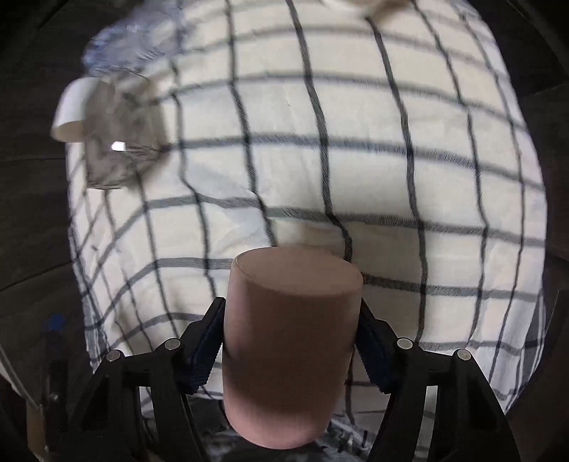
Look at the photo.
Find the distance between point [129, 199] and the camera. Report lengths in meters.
It's roughly 0.162 meters from the lens.
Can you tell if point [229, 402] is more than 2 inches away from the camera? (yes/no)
yes
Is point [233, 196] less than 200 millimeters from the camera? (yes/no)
yes
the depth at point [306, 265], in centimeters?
Looks like 9.6 centimeters.
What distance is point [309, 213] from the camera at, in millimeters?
Around 132 millimeters.
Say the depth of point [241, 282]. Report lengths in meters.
Looks like 0.081 meters.
